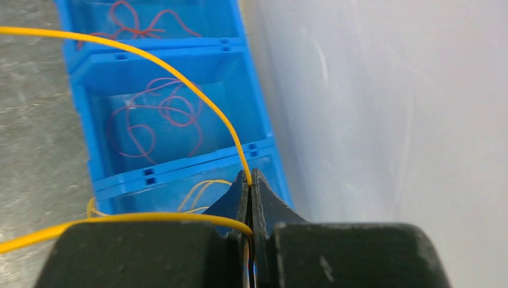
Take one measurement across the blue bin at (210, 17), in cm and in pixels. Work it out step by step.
Physical span ≈ 24.3 cm
Opposite edges: (61, 25), (242, 25)
Span in the image = 242 - 61 = 181 px
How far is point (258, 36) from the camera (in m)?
0.510
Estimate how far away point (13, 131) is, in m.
0.345
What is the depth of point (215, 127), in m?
0.450
